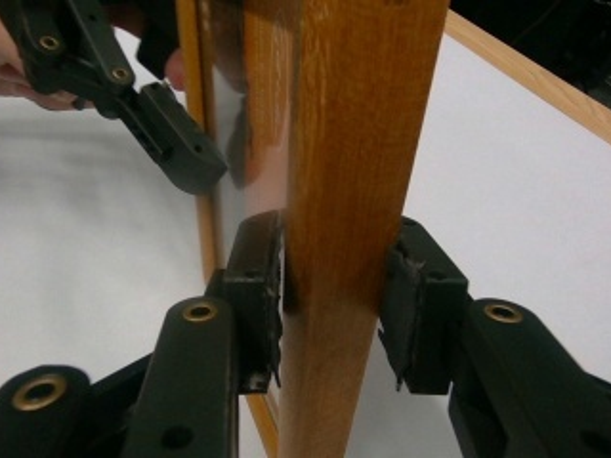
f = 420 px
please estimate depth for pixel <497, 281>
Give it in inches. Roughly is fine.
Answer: 10 in
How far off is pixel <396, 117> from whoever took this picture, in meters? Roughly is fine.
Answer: 0.07 m
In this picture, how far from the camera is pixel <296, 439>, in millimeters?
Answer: 109 mm
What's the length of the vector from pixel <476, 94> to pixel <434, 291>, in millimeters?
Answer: 367 mm
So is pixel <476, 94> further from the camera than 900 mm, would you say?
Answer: nope
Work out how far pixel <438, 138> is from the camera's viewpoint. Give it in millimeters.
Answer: 341 mm
